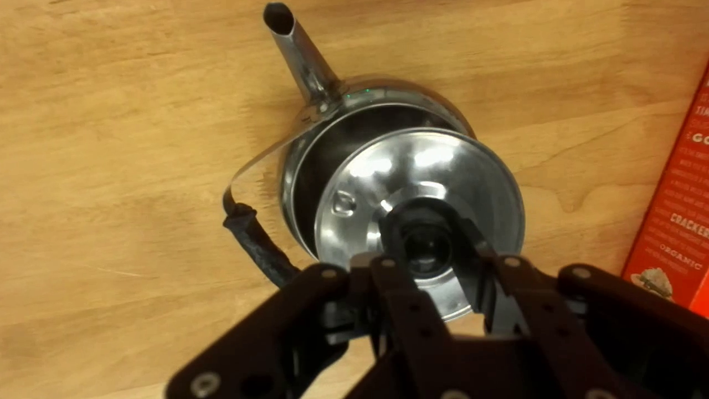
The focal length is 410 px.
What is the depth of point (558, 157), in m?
0.285
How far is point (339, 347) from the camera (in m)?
0.122
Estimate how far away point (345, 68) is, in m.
0.249
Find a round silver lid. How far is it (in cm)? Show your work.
Pixel: (422, 161)
Endpoints: (320, 202), (517, 186)
Size in pixels = sqrt((517 - 320)^2 + (202 - 186)^2) = 198 px
Actual size ≈ 8.4 cm
Depth = focal length * actual size / size in pixels = 410 * 8.4 / 198 = 17.4 cm
